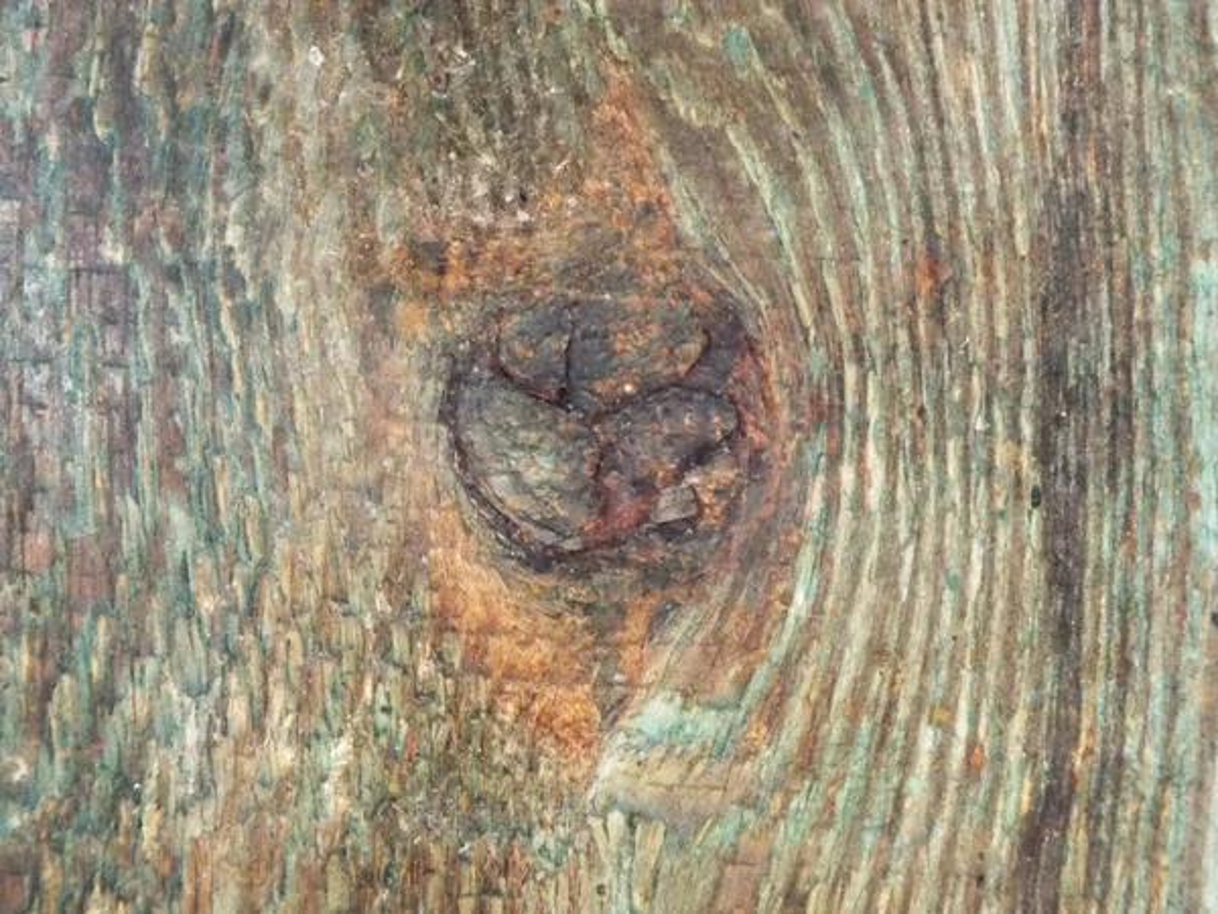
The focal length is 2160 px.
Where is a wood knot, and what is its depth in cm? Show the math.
Location: (607, 425)
Edge pixels: (453, 433), (754, 421)
Size in pixels = √((754 - 453)² + (433 - 421)²) = 301 px
Physical size ≈ 2.5 cm
Depth = focal length × physical size / size in pixels = 2160 × 2.5 / 301 = 17.9 cm
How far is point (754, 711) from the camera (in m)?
0.182
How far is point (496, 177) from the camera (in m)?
0.179
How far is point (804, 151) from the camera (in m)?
0.177
